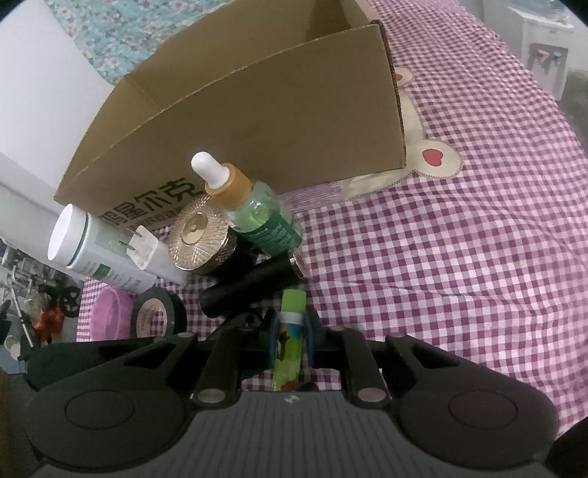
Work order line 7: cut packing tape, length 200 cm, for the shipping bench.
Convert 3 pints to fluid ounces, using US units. 48 US fluid ounces
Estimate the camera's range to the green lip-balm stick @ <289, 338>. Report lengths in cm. 12.3
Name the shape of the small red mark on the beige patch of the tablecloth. A heart
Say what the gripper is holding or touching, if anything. A small green tube
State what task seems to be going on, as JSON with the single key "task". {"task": "picking up or placing a small green tube among items beside a cardboard box"}
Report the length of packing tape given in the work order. The work order gives a packing tape length of 200 cm.
